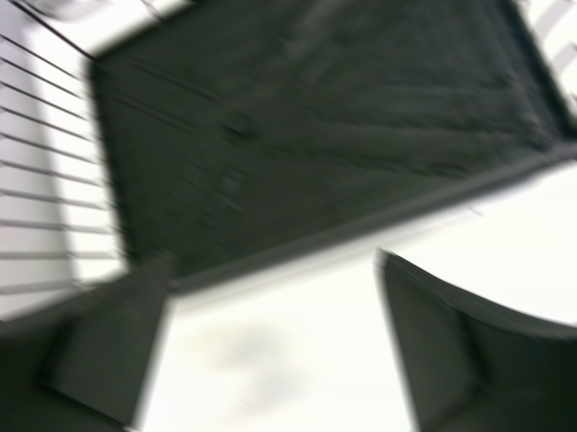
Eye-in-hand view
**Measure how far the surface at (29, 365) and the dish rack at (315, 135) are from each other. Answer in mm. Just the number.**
316

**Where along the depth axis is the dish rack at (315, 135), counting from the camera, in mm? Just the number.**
354

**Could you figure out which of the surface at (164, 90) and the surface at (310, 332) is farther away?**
surface at (164, 90)

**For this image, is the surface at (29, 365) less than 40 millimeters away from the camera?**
No.

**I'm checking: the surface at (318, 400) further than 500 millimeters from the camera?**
No.

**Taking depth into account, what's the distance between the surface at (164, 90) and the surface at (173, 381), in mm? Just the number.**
330

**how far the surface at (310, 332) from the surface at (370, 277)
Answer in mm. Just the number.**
81

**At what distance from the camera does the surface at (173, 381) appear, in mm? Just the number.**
388

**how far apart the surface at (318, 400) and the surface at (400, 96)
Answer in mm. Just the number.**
304

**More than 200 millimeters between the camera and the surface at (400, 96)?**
Yes.

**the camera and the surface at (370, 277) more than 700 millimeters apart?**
No.

